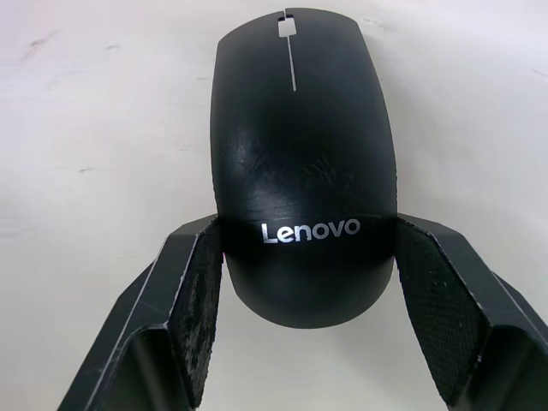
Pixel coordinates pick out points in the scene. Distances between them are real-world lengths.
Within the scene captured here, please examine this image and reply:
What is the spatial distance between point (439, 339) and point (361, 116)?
0.059 metres

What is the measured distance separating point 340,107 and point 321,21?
37mm

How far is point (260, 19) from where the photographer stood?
4.46 inches

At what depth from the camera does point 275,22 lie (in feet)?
0.353

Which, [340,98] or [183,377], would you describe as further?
[340,98]

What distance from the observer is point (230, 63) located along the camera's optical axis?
0.106 metres

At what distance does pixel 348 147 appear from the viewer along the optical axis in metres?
0.089

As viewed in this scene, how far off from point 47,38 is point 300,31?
139 mm

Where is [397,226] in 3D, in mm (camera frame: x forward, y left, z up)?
(92, -35, -7)

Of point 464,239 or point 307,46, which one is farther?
point 307,46

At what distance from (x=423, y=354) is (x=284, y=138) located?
0.205 feet

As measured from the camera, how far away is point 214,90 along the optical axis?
0.108 meters

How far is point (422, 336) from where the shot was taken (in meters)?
0.076

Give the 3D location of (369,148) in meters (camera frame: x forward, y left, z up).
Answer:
(0.092, -0.027, 0.014)

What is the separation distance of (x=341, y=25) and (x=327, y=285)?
8.5 cm

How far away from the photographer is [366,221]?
87mm

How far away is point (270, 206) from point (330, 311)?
32 mm

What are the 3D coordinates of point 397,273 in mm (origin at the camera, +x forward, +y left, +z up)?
(93, -35, -20)

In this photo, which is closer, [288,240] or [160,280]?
[160,280]

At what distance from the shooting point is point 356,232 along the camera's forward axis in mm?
85

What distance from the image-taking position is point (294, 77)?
0.312ft
